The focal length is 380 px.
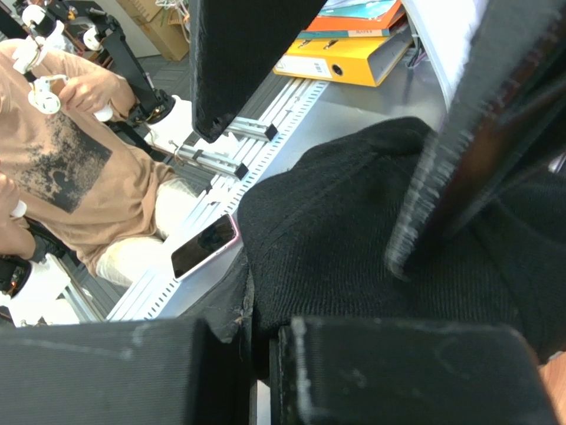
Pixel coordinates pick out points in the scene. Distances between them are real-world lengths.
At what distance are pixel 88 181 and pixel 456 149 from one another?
1104 mm

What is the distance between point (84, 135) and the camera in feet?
3.269

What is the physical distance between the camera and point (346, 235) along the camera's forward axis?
96 millimetres

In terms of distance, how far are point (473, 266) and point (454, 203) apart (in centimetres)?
2.3

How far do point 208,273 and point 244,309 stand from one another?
651mm

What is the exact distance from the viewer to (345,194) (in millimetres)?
104

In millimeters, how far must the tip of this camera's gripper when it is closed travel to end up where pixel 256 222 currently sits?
44

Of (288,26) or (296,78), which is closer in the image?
(288,26)

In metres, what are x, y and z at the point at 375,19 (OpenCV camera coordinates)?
(0.172, -0.360, 0.710)

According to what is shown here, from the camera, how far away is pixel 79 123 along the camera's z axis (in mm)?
987

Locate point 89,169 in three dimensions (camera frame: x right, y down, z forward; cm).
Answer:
(-52.7, -11.8, 101.3)

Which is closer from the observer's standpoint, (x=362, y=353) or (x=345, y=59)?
(x=362, y=353)

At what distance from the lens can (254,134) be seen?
0.872 meters

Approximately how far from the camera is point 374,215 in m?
0.100

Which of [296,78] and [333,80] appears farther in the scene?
[296,78]

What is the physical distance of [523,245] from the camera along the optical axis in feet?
0.314

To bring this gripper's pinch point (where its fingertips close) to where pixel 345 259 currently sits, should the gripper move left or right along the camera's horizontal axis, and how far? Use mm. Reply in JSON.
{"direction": "right", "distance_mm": 21}

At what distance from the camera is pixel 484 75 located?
0.208 feet

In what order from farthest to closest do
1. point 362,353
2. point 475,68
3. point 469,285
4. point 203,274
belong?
point 203,274 > point 469,285 > point 475,68 > point 362,353

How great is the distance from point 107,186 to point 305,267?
108.2cm

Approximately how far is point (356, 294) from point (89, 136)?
3.582ft

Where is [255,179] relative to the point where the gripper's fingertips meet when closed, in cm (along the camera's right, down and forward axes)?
(-5.1, -8.5, 64.8)

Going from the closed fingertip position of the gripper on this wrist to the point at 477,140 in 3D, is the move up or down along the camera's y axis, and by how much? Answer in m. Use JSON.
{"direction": "up", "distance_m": 0.029}

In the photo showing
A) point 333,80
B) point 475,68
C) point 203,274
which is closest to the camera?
point 475,68

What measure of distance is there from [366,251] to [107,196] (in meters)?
1.085

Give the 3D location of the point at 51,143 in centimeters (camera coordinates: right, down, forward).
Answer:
(-59.3, -17.6, 94.5)

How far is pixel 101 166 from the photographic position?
103.2cm
